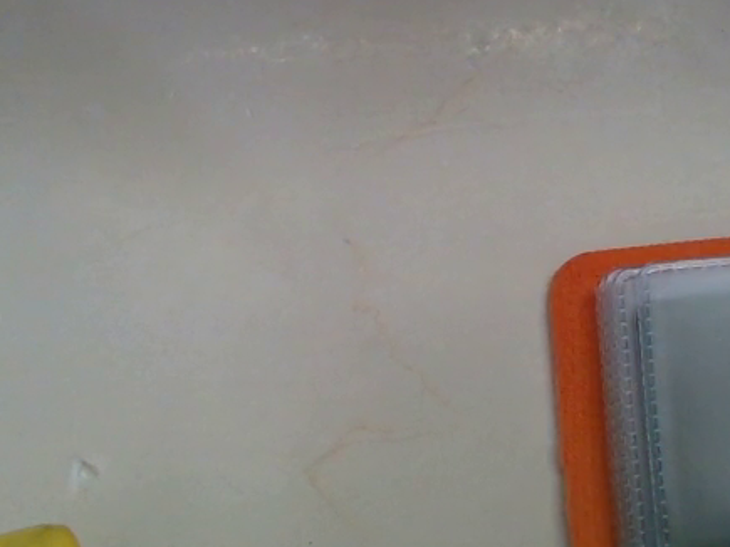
the spot at column 651, row 131 z distance from camera ... 4.4in
the spot at column 98, row 364 z distance from camera ... 4.6in
the spot at column 207, row 12 z distance from camera ... 4.9in
the spot at column 197, row 321 z distance from camera ... 4.5in
the spot at column 504, row 292 z distance from camera ... 4.4in
